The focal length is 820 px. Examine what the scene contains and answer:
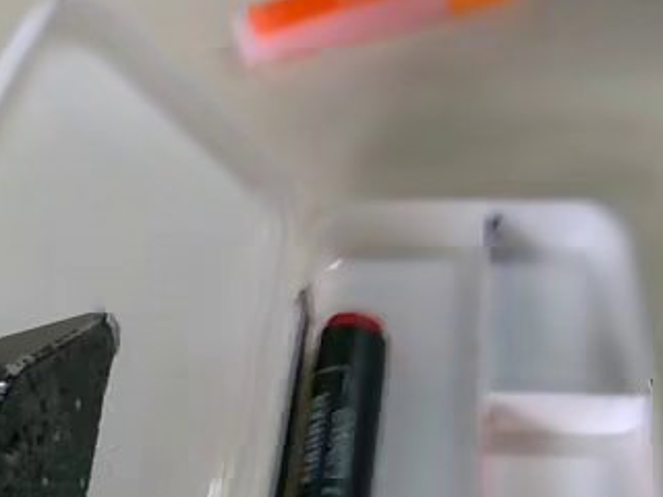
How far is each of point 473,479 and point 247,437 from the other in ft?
0.176

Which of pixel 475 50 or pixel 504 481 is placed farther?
pixel 475 50

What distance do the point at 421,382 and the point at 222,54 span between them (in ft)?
0.524

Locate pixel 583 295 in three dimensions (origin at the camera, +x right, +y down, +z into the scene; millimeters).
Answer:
(67, 12, 218)

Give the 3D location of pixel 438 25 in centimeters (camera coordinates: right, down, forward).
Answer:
(3.9, -8.2, 30.6)

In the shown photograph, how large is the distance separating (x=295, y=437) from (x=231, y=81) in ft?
0.496

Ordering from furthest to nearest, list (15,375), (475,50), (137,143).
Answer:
(475,50) > (137,143) > (15,375)

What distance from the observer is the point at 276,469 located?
0.616 ft

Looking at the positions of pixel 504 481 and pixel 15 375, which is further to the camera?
pixel 504 481

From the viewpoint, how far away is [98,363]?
0.308ft

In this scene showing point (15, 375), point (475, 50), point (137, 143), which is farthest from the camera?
point (475, 50)

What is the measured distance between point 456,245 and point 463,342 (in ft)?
0.103

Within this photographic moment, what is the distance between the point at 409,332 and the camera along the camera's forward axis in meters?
0.217

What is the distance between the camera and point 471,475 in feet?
0.625

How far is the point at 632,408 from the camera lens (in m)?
0.186

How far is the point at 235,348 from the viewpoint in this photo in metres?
0.192

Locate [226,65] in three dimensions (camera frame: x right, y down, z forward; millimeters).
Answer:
(-39, -68, 305)

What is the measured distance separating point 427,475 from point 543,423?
0.099 ft

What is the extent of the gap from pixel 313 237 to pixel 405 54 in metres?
0.095

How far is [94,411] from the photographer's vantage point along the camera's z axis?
3.62 inches

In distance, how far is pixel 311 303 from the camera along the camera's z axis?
0.732 feet

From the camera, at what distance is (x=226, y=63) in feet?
1.003
